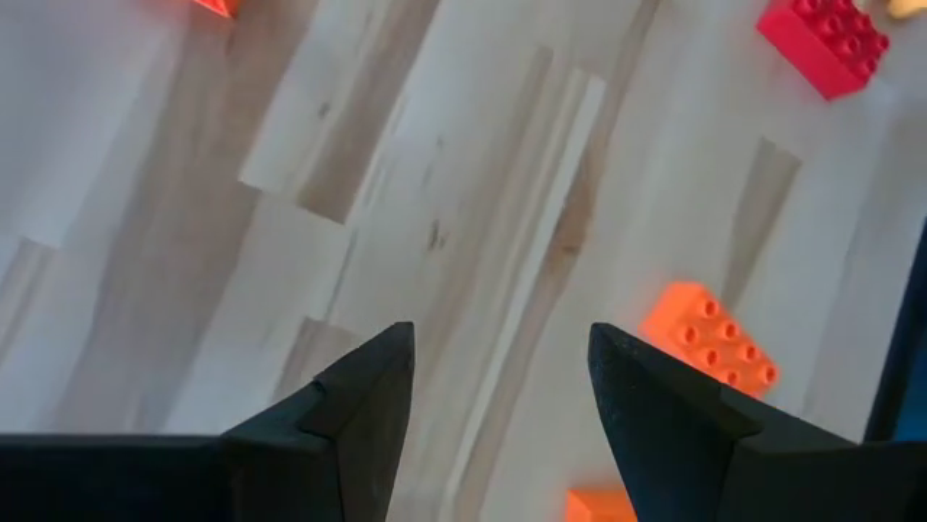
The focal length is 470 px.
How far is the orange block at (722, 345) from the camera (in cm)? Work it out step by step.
True size ≈ 6.6 cm
Edges: (658, 302), (776, 382)
Apparent size = √((776 - 658)² + (382 - 302)²) = 143 px
Depth = focal length · true size / apparent size = 470 · 6.6 / 143 = 21.7 cm
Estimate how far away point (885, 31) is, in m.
0.28
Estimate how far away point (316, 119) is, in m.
0.19
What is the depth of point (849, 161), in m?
0.27
